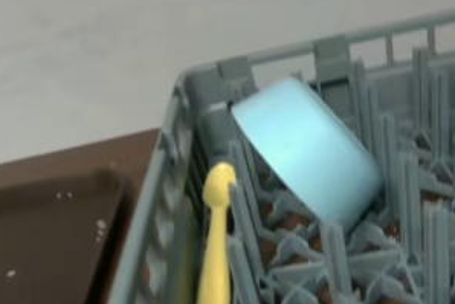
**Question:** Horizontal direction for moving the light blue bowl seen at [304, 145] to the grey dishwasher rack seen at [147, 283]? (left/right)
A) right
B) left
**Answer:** B

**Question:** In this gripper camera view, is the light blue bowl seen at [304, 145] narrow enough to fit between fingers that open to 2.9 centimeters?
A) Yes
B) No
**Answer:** B

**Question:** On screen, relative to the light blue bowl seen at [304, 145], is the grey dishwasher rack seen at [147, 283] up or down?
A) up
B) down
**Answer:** B

